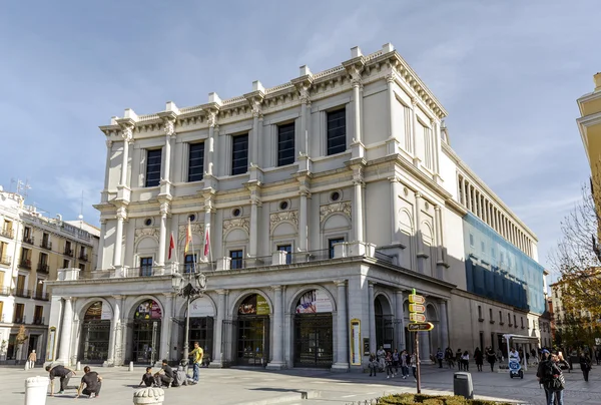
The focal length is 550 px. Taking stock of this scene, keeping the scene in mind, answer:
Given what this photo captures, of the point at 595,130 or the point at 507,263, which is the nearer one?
the point at 595,130

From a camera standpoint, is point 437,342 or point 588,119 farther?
point 437,342

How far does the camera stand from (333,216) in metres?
37.9

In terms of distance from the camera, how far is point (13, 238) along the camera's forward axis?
174ft

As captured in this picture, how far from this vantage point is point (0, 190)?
2111 inches

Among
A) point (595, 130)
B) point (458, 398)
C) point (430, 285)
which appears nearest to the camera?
point (458, 398)

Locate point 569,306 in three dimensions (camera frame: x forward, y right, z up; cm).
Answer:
(2777, 1365, -526)

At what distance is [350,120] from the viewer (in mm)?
38906

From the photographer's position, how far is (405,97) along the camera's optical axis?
39875 mm

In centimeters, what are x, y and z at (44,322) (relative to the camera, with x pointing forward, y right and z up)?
(5612, -2626, -1228)

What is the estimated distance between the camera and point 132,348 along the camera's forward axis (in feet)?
128

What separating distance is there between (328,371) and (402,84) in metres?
20.8

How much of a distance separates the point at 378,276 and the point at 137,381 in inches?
562

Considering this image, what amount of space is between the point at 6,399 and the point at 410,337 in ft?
81.0

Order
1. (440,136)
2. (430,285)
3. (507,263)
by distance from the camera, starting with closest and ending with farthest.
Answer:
(430,285)
(440,136)
(507,263)

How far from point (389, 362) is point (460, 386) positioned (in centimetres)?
1201

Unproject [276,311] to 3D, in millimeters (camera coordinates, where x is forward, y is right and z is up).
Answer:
(32938, -1417, -6545)

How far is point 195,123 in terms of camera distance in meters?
45.4

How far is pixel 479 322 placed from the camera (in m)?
48.4

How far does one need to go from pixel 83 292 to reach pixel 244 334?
13529 millimetres

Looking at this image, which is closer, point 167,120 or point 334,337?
point 334,337

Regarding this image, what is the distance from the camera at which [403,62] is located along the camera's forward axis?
38.7m

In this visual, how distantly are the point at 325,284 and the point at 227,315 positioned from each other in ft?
24.4
